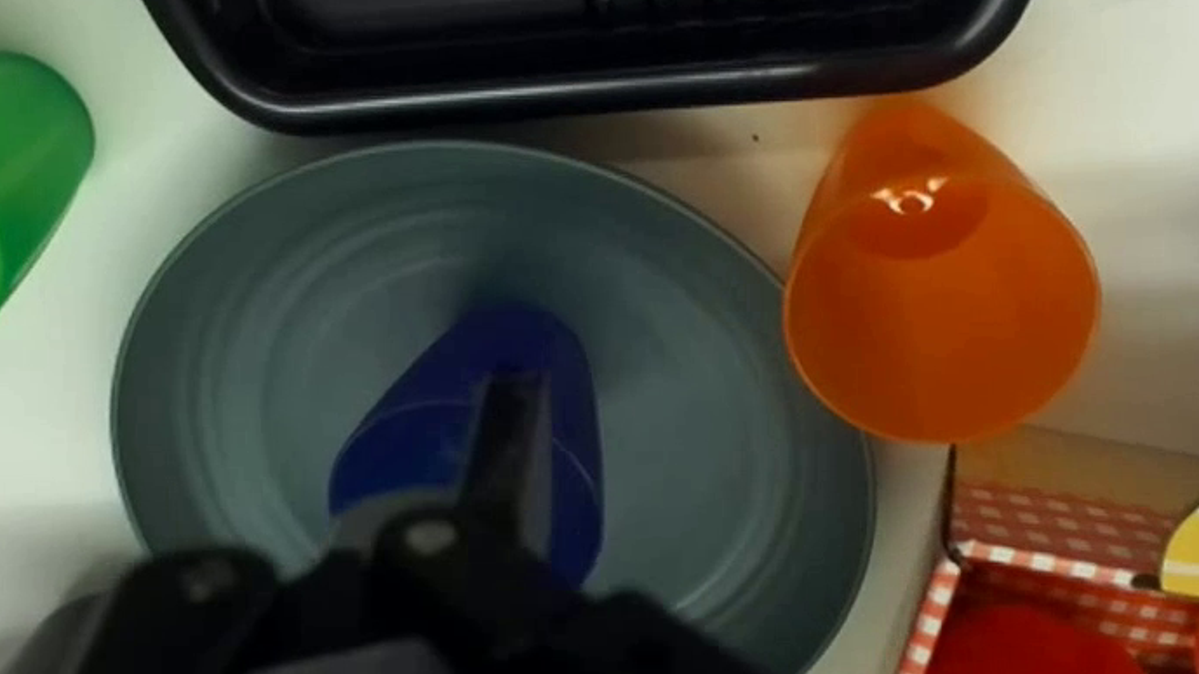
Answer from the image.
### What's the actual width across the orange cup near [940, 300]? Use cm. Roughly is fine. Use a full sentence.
To fit around the orange cup near [940, 300], the fingers should spread 8 cm.

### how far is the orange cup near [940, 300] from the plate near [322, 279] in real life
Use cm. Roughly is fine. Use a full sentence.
Measured point to point, the plate near [322, 279] and the orange cup near [940, 300] are 20 cm apart.

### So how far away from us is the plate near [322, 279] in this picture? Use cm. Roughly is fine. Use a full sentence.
The z-distance from the camera to the plate near [322, 279] is 42 cm.

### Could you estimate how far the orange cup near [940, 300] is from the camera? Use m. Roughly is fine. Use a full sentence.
Looking through the camera, the orange cup near [940, 300] is about 0.38 m away.

